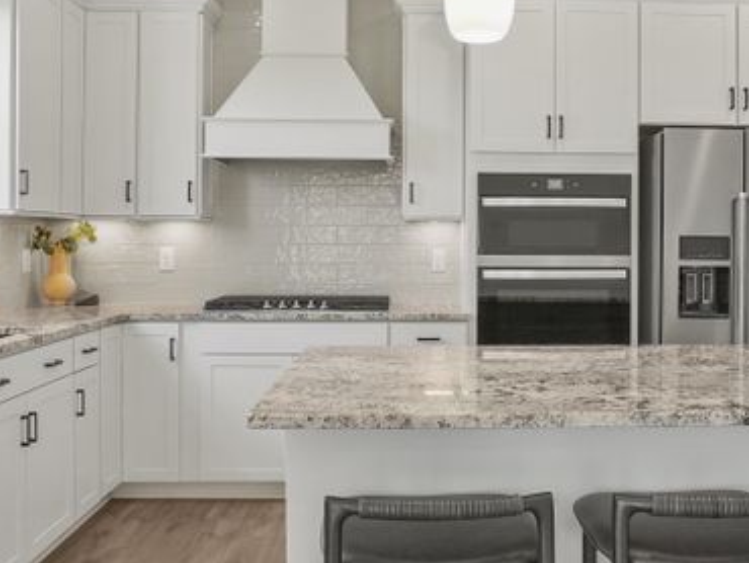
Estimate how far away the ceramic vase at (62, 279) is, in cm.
449.6
